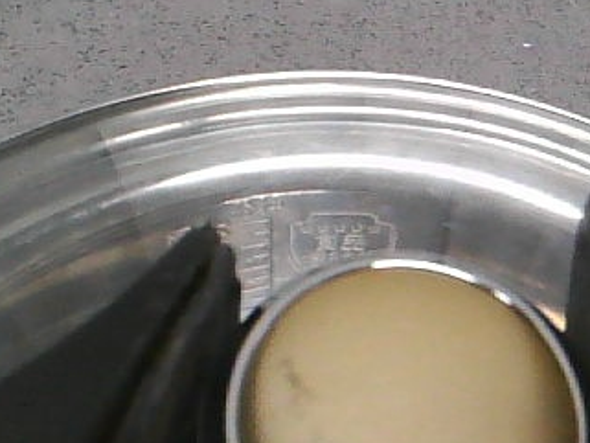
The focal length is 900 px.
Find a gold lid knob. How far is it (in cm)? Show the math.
Location: (403, 408)
Endpoints: (231, 441), (578, 392)
Apparent size = sqrt((578 - 231)**2 + (441 - 392)**2) = 350 px
Real size ~ 3.8 cm
Depth = focal length * real size / apparent size = 900 * 3.8 / 350 = 9.8 cm
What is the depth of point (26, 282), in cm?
17.7
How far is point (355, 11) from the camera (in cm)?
48.0
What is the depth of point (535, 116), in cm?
21.0
